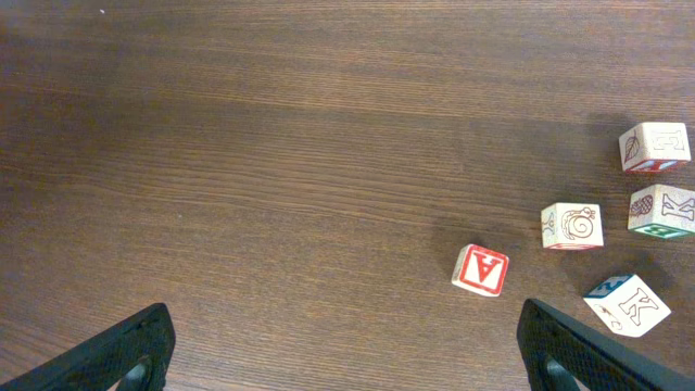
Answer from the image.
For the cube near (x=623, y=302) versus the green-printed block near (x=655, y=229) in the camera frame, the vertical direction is down.
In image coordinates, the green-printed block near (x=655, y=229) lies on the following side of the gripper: right.
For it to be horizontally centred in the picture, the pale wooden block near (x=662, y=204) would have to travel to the left.
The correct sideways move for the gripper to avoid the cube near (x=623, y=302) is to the left.
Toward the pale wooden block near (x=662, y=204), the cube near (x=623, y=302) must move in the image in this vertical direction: up.
